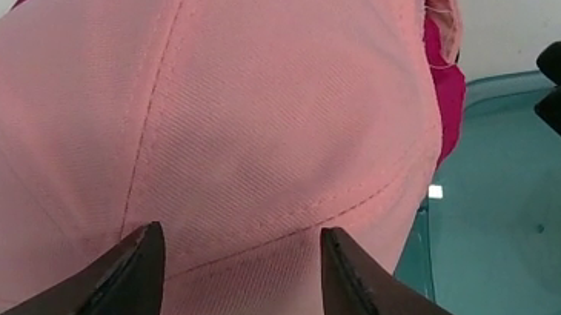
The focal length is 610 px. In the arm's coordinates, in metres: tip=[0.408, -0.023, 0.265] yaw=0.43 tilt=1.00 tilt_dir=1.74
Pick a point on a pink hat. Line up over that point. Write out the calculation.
Pink hat: pixel (215, 79)
Spot straight below the gripper: (227, 233)
Offset right in the image ≈ -0.005 m
Offset up in the image ≈ 0.042 m
Image right, in the arm's axes = (cos(yaw), sin(yaw)) = (cos(0.43), sin(0.43)) = (0.909, 0.417)
Image up, in the arm's axes = (-sin(yaw), cos(yaw)) = (-0.417, 0.909)
Move = offset right × image right + offset up × image up = -0.005 × (0.909, 0.417) + 0.042 × (-0.417, 0.909) = (-0.022, 0.036) m
Target = tip + move = (0.408, -0.023) + (-0.022, 0.036) = (0.386, 0.013) m
Distance to move = √((-0.022)² + 0.036²) = 0.042 m
Already lined up (within 0.02 m)? 0.042 ≥ 0.02, so no
